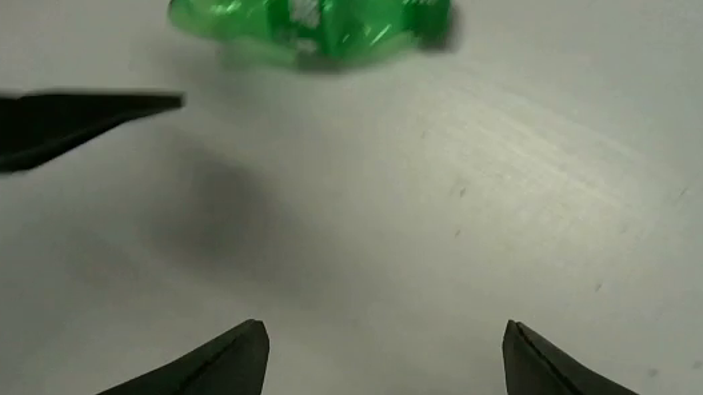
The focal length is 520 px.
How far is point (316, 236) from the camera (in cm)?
32.2
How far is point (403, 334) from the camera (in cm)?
30.7
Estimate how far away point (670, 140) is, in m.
0.27
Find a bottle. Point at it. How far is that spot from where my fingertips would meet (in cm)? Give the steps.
Where the fingertips would meet: pixel (385, 333), depth ≈ 14.9 cm
Bottle: pixel (334, 3), depth ≈ 27.1 cm
Ahead = object depth − fingertip depth = 27.1 − 14.9 = 12.2 cm
Right of the fingertips ≈ -3.2 cm
Down from the fingertips ≈ -15.8 cm
Straight-line distance = √(ahead² + right² + down²) = √(12.2² + (-3.2)² + (-15.8)²) = 20.2 cm
